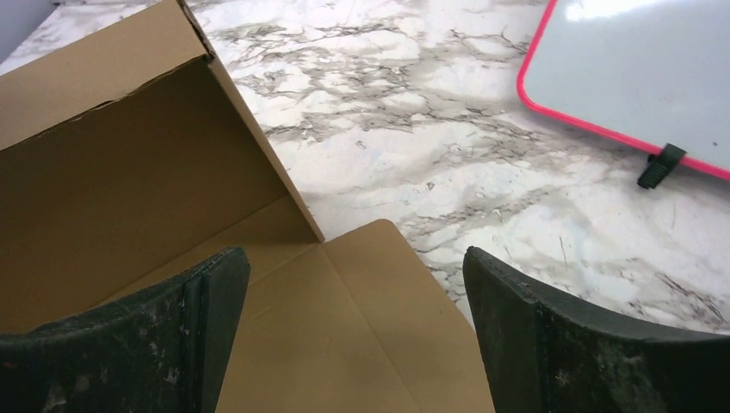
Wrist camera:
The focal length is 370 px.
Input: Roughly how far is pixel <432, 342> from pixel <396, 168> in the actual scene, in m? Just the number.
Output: 0.150
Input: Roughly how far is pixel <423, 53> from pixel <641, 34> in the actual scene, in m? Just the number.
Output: 0.198
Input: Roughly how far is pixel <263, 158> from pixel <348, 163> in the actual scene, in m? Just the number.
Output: 0.091
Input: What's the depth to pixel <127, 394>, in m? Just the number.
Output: 0.076
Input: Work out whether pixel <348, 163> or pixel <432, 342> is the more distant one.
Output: pixel <348, 163>
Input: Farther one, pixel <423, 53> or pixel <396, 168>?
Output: pixel <423, 53>
